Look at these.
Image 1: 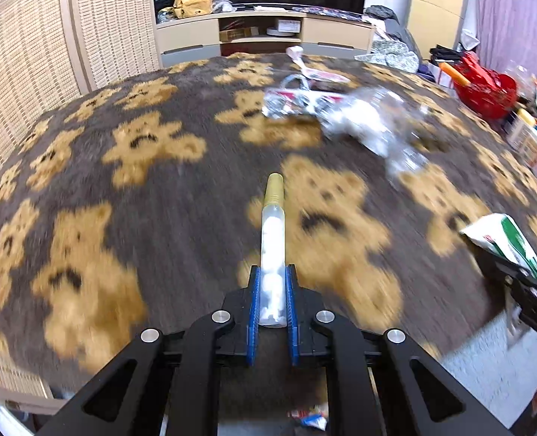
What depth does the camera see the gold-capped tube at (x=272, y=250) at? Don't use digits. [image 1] one hundred twenty-six millimetres
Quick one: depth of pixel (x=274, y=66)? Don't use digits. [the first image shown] three hundred forty-one millimetres
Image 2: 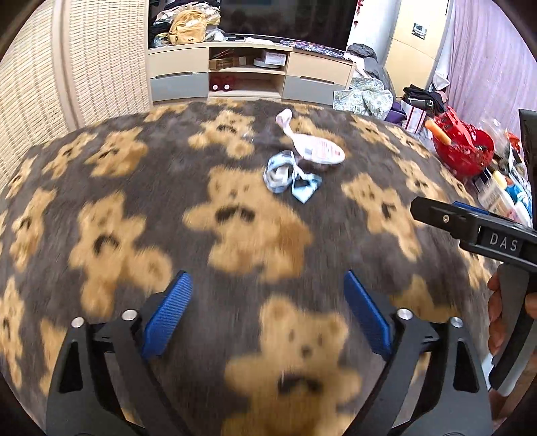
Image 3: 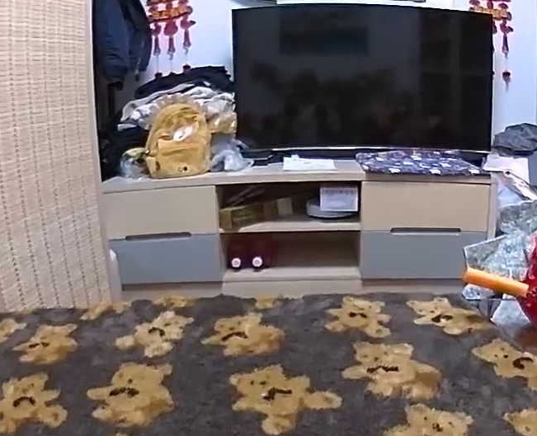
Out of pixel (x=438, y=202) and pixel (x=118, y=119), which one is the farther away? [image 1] pixel (x=118, y=119)
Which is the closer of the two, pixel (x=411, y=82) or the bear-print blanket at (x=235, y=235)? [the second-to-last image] the bear-print blanket at (x=235, y=235)
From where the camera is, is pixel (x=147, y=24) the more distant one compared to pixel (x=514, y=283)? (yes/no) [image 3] yes
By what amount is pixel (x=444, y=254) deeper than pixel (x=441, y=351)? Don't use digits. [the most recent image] one thousand one hundred fifty-nine millimetres
